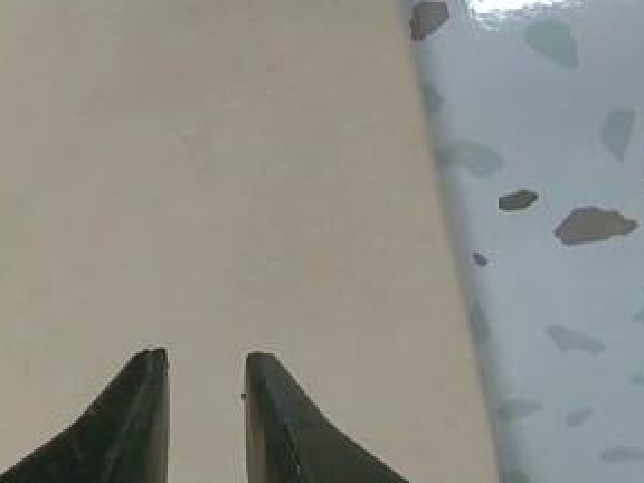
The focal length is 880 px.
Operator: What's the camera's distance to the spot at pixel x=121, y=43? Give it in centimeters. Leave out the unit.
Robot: 23.3
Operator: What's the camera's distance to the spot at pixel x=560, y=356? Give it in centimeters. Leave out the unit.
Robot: 27.9
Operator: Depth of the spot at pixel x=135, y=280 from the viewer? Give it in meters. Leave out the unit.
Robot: 0.272
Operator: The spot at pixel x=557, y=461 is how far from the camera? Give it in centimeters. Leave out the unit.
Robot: 30.1
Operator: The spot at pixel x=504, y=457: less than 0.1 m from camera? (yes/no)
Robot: no
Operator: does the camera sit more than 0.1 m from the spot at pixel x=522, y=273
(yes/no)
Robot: yes
